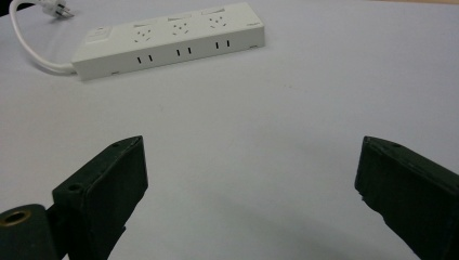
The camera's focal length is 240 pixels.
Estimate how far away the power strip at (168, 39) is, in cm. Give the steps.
True size ~ 20.8 cm
Opposite edges: (74, 57), (261, 22)
Apparent size = sqrt((261 - 74)**2 + (57 - 22)**2) = 190 px
Depth = focal length * true size / apparent size = 240 * 20.8 / 190 = 26.3 cm
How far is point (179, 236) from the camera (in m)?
0.13
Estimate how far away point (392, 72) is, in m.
0.21
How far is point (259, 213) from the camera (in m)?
0.13
